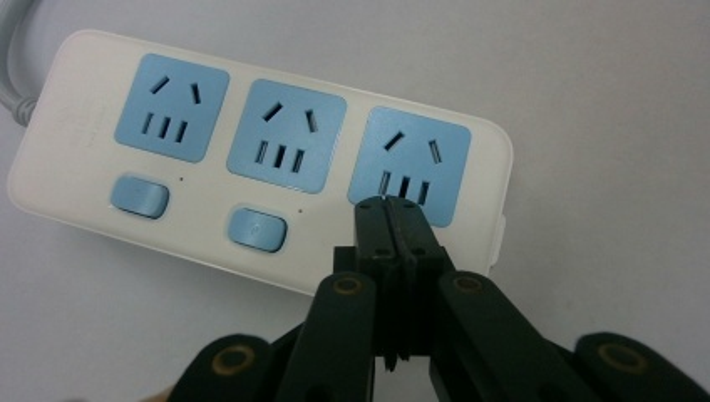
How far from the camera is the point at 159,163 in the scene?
0.122m

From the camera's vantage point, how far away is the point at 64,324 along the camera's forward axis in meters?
0.145

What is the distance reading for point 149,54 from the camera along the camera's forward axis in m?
0.128

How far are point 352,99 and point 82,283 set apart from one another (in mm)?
132

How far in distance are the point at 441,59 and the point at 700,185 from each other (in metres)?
0.112

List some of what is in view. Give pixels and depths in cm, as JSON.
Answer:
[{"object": "white power strip", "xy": [252, 158], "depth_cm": 12.0}]

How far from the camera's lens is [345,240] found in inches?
4.54

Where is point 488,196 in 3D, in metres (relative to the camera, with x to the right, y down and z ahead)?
(0.043, -0.001, 0.116)

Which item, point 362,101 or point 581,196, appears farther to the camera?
point 581,196

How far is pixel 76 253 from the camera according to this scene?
0.149 metres

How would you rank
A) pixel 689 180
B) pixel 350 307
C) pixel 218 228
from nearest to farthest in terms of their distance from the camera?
pixel 350 307 → pixel 218 228 → pixel 689 180

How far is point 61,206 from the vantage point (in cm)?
12.2

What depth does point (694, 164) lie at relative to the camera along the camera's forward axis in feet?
0.464

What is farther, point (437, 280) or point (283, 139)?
point (283, 139)

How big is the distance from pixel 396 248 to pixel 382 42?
109 mm

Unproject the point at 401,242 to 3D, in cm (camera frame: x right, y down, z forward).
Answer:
(1.1, 0.9, 8.1)

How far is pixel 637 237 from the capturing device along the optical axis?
138mm

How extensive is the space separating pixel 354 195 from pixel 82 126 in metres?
0.098
